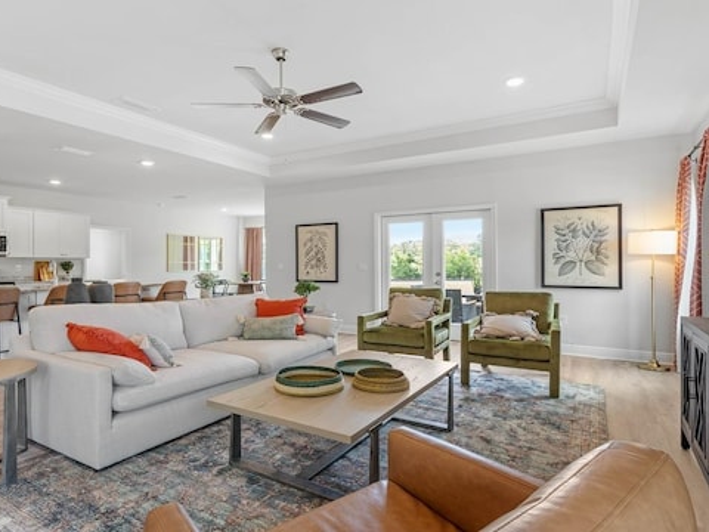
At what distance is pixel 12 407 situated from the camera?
2.20 meters

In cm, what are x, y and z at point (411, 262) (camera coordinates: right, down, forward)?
(82, -6, 660)

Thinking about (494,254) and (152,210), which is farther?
(152,210)

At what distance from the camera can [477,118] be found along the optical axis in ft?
17.0

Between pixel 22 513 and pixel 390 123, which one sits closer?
pixel 22 513

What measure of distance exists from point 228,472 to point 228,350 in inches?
47.5

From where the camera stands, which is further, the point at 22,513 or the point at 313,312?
the point at 313,312

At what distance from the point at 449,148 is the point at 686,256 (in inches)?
104

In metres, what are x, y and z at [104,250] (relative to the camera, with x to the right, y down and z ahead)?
(-5.40, -0.34, 9.37)

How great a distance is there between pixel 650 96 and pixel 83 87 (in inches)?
196

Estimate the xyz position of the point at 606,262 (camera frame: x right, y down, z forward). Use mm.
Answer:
(2892, -44, 5319)

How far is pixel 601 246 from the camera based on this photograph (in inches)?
210

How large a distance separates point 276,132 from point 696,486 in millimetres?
4988

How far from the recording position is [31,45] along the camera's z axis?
3.19 m

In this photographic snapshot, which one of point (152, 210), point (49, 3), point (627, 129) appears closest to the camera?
point (49, 3)

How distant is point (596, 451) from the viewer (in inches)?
33.6

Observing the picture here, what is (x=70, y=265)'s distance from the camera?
792cm

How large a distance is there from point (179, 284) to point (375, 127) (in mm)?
3562

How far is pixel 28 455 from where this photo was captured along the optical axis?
2495 mm

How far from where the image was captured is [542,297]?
4451 mm

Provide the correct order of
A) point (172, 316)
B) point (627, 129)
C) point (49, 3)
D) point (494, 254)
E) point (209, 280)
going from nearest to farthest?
point (49, 3) → point (172, 316) → point (627, 129) → point (494, 254) → point (209, 280)

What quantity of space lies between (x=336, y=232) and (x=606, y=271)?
12.1 feet

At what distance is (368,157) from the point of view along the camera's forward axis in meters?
6.09
